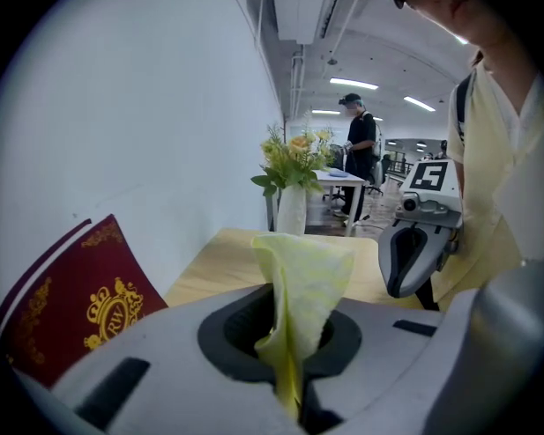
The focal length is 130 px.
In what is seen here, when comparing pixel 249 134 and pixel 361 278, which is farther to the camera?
pixel 249 134

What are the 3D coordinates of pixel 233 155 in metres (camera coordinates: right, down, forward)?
(-0.188, -0.303, 0.602)

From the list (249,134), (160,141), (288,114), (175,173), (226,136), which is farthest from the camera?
(288,114)

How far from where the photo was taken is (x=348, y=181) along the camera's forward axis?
3.989 ft

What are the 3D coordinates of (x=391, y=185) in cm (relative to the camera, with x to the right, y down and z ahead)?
(349.0, -95.5, 305.3)

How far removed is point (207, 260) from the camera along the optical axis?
34.3 cm

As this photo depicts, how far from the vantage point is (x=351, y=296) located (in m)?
0.24

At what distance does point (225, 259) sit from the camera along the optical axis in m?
0.35

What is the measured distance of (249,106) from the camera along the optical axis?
78.9 centimetres

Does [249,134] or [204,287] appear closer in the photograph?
[204,287]

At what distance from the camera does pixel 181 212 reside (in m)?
0.30

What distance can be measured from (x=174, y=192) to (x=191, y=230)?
0.12m

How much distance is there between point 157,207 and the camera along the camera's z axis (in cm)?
22.8

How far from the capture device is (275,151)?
259 mm

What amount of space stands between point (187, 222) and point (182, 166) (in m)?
0.15

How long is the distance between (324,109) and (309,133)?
4706mm

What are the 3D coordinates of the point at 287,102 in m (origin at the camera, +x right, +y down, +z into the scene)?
(0.468, -3.438, 3.243)

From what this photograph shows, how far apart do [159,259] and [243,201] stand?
59.3 cm

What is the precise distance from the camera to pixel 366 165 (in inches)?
53.88

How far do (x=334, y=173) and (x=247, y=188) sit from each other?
3.500 ft

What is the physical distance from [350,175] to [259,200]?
110.2 centimetres

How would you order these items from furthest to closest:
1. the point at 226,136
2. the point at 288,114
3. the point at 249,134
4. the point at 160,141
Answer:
1. the point at 288,114
2. the point at 249,134
3. the point at 226,136
4. the point at 160,141
